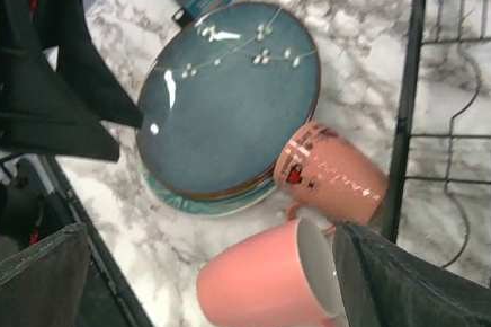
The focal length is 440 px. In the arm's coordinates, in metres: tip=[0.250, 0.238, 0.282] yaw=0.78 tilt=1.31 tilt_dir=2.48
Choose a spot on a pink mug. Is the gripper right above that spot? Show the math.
Pink mug: at (274, 281)
Spot straight below the gripper: (366, 311)
Gap right in the image ≈ -0.051 m
Gap up in the image ≈ 0.017 m
Image right, in the arm's axes = (cos(yaw), sin(yaw)) = (cos(0.78), sin(0.78)) = (0.711, 0.703)
Image up, in the arm's axes = (-sin(yaw), cos(yaw)) = (-0.703, 0.711)
Move = gap right × image right + gap up × image up = -0.051 × (0.711, 0.703) + 0.017 × (-0.703, 0.711) = (-0.048, -0.024) m
Goal = tip + move = (0.250, 0.238) + (-0.048, -0.024) = (0.202, 0.214) m
Distance to move = √((-0.048)² + (-0.024)²) = 0.054 m
Lined up (within 0.02 m)? 0.054 ≥ 0.02, so no
